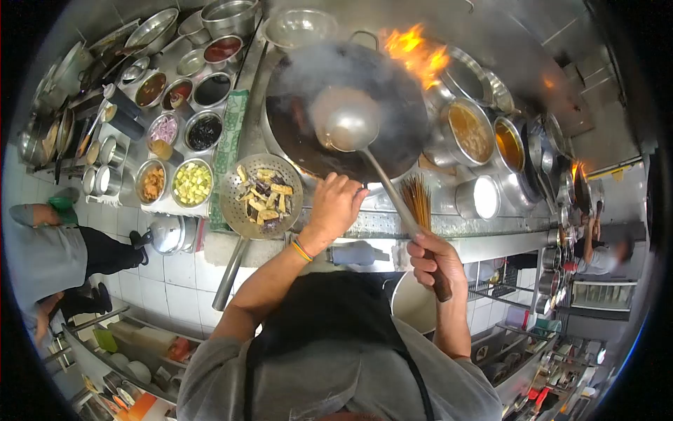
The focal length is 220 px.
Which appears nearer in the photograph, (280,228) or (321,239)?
(321,239)

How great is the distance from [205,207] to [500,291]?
2369 millimetres

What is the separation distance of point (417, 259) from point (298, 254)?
0.213 metres

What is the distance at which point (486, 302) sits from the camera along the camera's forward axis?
57.96 inches

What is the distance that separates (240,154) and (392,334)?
25.21 inches

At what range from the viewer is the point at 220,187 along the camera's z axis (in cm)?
54.7

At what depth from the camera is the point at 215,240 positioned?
0.533 m

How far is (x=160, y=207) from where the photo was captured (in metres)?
0.568

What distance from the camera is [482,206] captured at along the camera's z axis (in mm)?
634

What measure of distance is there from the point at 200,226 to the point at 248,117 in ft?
2.165

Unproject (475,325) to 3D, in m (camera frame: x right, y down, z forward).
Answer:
(1.324, 1.148, 1.452)

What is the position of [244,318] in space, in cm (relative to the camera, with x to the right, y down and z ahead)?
(-16.1, 20.9, 32.5)

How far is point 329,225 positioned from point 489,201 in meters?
0.644

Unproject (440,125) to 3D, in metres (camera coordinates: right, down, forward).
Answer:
(0.326, -0.237, 0.573)

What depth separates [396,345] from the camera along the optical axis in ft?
0.799

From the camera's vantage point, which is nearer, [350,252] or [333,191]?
[333,191]

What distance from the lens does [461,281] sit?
1.001 ft

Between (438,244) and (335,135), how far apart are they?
389 mm

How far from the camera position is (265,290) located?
1.210 ft

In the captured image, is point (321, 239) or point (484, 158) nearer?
point (321, 239)

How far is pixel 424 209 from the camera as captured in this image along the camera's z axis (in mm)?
651
